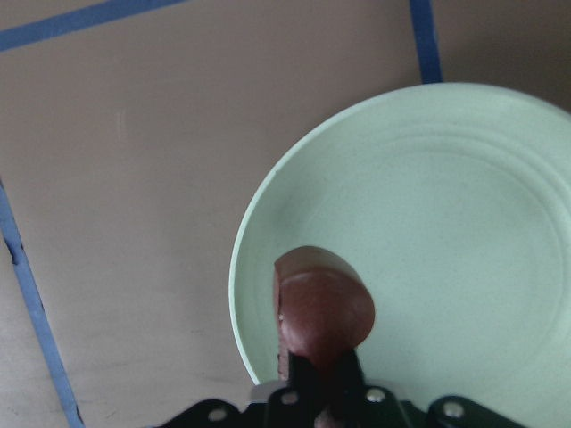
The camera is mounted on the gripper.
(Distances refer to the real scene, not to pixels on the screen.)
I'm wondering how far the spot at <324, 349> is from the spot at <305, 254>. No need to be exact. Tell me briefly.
Looks like 40 millimeters.
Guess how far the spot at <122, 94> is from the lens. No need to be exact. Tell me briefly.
Around 215 millimeters.
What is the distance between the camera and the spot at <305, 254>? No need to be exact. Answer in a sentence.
I'd estimate 163 millimeters.
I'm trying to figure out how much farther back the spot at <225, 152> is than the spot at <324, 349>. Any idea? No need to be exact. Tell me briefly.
Roughly 80 millimeters farther from the camera.
